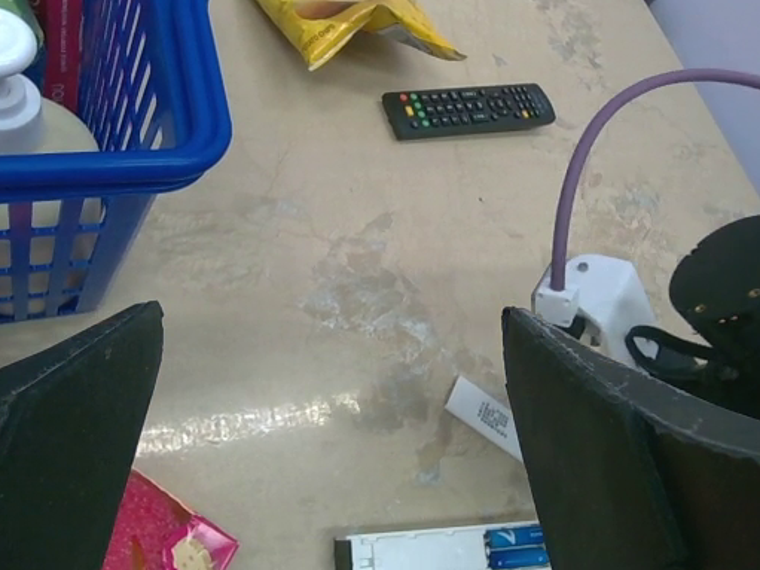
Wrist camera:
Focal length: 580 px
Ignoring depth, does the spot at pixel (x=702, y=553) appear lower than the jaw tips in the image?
yes
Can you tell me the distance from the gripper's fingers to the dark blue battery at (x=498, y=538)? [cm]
roughly 28.7cm
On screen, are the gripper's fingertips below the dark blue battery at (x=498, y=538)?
no
